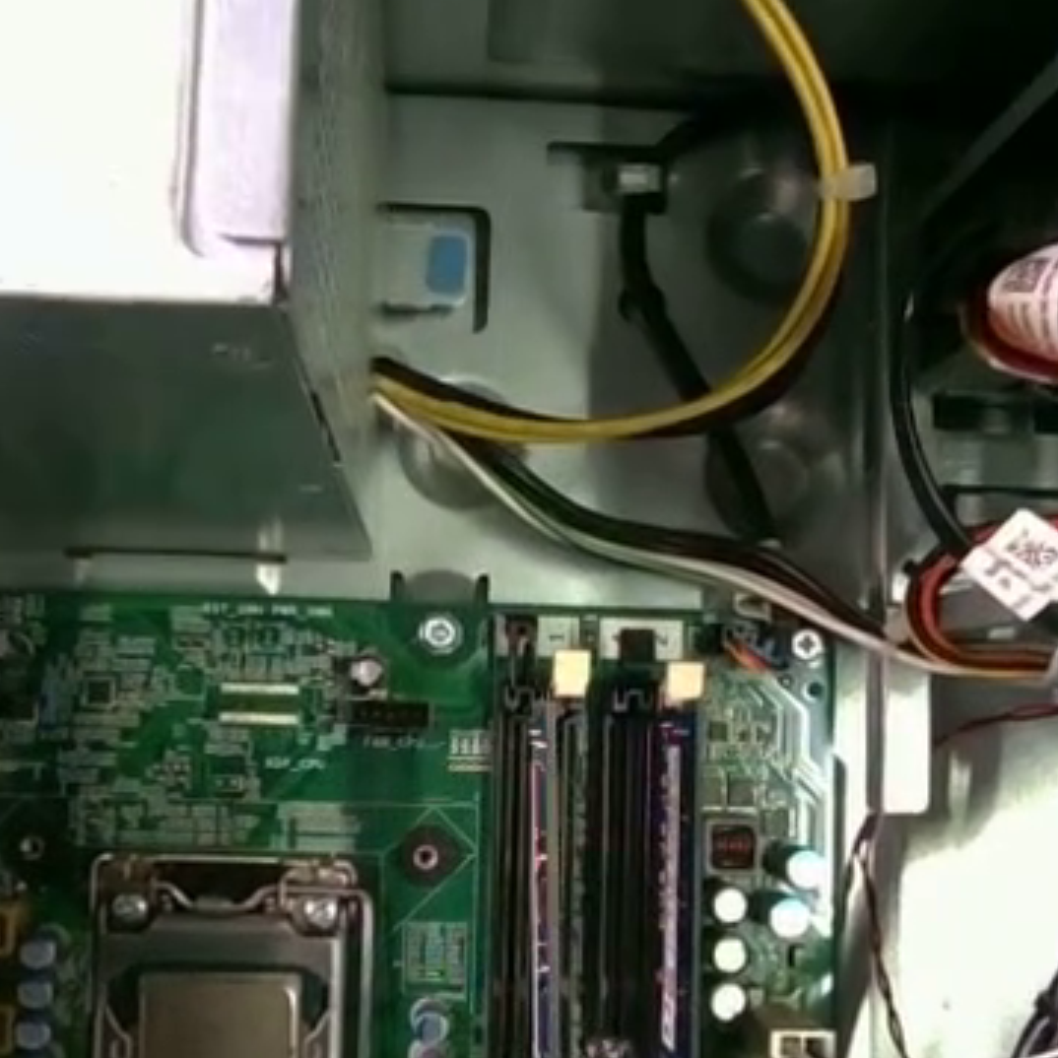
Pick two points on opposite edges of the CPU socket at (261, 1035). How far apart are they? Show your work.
True size ≈ 5.0 cm
Edges: (96, 1035), (364, 1035)
Size in pixels = 364 - 96 = 268 px
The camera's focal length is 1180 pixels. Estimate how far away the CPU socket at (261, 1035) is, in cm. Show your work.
Depth = focal length * true size / size in pixels = 1180 * 5.0 / 268 = 22.0 cm
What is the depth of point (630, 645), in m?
0.217
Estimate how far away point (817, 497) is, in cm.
24.5
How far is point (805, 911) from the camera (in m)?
0.223
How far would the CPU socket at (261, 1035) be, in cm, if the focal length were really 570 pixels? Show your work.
Depth = focal length * true size / size in pixels = 570 * 5.0 / 268 = 10.6 cm
